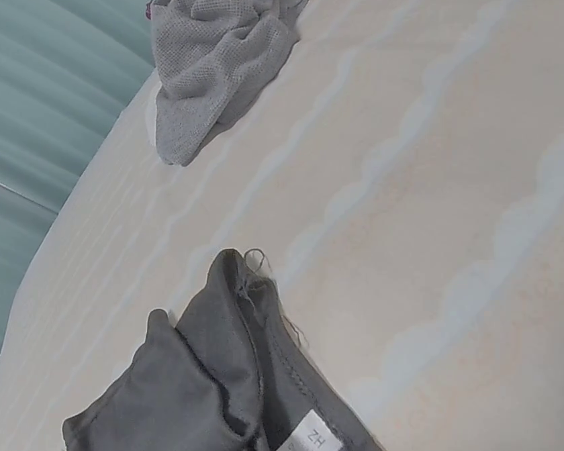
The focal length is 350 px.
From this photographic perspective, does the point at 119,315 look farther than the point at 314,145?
Yes

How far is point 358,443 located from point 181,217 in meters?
0.229

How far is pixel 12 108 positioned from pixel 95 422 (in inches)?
60.53

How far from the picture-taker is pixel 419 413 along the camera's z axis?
9.4 cm

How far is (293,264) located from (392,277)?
0.052m

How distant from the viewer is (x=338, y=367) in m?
0.122

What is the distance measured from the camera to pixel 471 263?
0.370 ft

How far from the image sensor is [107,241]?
0.432m

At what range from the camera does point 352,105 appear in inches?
8.18

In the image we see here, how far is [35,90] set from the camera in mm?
1221

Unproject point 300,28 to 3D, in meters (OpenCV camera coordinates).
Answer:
(0.023, -0.197, 0.346)

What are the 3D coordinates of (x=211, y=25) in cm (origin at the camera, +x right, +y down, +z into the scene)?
(-5.6, -18.4, 30.6)

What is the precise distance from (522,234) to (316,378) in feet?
0.285

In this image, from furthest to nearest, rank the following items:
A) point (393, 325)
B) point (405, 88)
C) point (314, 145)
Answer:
1. point (314, 145)
2. point (405, 88)
3. point (393, 325)

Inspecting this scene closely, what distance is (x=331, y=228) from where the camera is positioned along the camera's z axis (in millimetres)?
165

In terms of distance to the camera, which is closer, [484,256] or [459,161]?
[484,256]

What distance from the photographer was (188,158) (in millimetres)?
337

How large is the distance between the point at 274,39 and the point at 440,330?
0.943ft

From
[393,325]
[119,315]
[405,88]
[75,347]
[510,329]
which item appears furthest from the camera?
[75,347]

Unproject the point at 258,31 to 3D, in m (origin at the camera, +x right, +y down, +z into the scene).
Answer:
(-0.015, -0.170, 0.301)

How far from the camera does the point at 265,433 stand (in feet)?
0.383

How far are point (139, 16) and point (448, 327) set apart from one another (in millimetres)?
1593

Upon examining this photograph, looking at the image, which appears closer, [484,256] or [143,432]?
[484,256]
